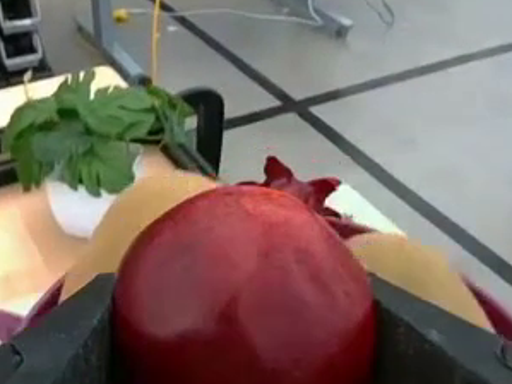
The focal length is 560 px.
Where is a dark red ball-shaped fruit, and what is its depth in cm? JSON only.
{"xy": [240, 292], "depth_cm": 8.3}
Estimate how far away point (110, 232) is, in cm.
15.1
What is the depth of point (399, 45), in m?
2.780
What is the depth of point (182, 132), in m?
0.495
